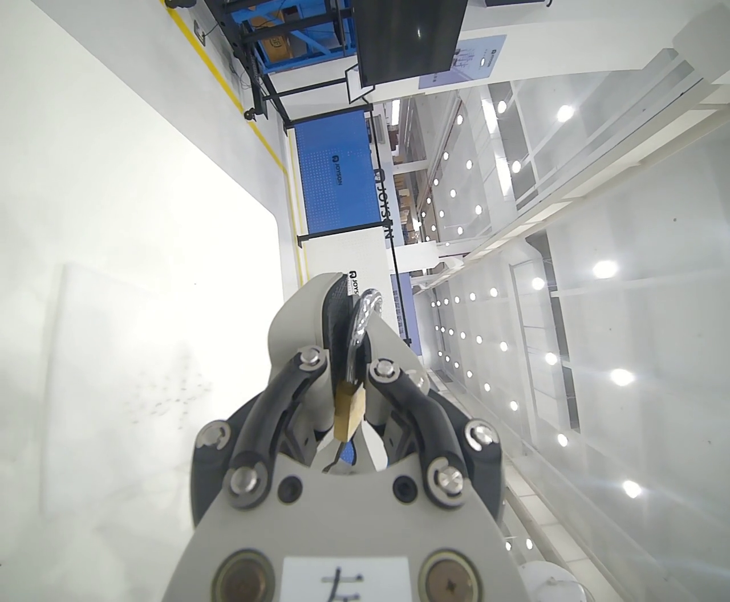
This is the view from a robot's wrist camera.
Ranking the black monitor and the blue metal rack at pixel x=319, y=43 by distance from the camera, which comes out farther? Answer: the blue metal rack
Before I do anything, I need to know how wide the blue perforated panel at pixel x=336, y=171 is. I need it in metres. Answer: about 0.84 m
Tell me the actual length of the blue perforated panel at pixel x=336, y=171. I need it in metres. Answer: about 1.39 m
